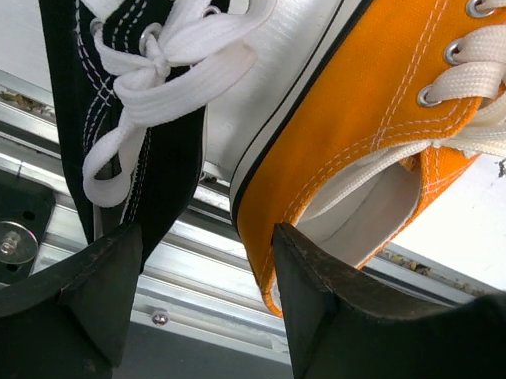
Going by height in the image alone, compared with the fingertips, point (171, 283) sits lower.
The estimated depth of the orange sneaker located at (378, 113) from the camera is 14.1 centimeters.
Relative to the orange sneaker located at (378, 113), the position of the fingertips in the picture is lower.
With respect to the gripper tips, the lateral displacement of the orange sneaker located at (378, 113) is 6.3 centimeters right.
